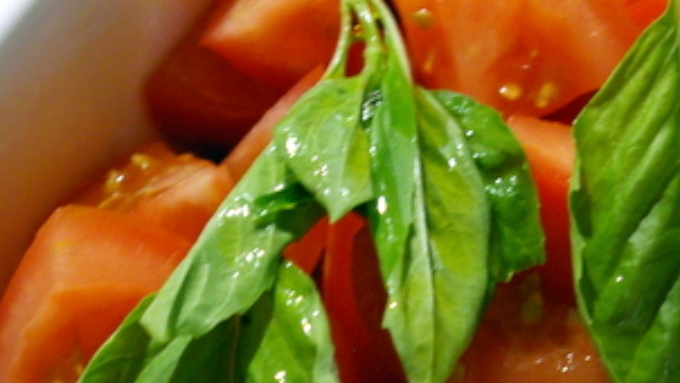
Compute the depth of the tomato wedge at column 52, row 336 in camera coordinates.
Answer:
Somewhere near 10.3 inches.
